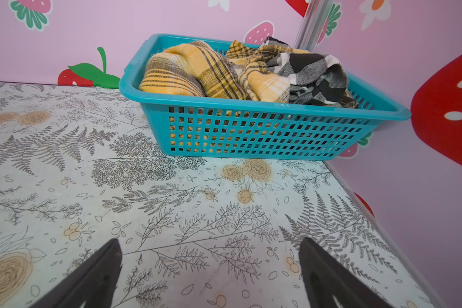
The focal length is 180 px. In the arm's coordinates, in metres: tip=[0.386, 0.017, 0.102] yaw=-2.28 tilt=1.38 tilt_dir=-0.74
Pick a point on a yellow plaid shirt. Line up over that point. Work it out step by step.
Yellow plaid shirt: at (192, 72)
Spot straight below the gripper: (195, 304)
Gap right in the picture ~ -0.023 m
Gap up in the picture ~ 0.200 m
Picture right, in the arm's axes = (cos(yaw), sin(yaw)) = (cos(-2.28), sin(-2.28)) = (-0.651, -0.759)
Picture up, in the arm's axes = (-sin(yaw), cos(yaw)) = (0.759, -0.651)
Move = gap right * picture right + gap up * picture up = -0.023 * (-0.651, -0.759) + 0.200 * (0.759, -0.651) = (0.167, -0.113) m
Goal = tip + move = (0.386, 0.017) + (0.167, -0.113) = (0.553, -0.096) m
Length of the move = sqrt(0.167**2 + (-0.113)**2) = 0.202 m
Lined up before the move (within 0.02 m)? 0.202 >= 0.02, so no
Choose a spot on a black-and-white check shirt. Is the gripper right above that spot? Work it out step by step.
Black-and-white check shirt: at (310, 69)
Spot straight below the gripper: (195, 304)
Gap right in the picture ~ 0.137 m
Gap up in the picture ~ 0.211 m
Picture right, in the arm's axes = (cos(yaw), sin(yaw)) = (cos(-2.28), sin(-2.28)) = (-0.651, -0.759)
Picture up, in the arm's axes = (-sin(yaw), cos(yaw)) = (0.759, -0.651)
Move = gap right * picture right + gap up * picture up = 0.137 * (-0.651, -0.759) + 0.211 * (0.759, -0.651) = (0.071, -0.241) m
Goal = tip + move = (0.386, 0.017) + (0.071, -0.241) = (0.457, -0.224) m
Length of the move = sqrt(0.071**2 + (-0.241)**2) = 0.251 m
Lined up (within 0.02 m)? 0.251 >= 0.02, so no
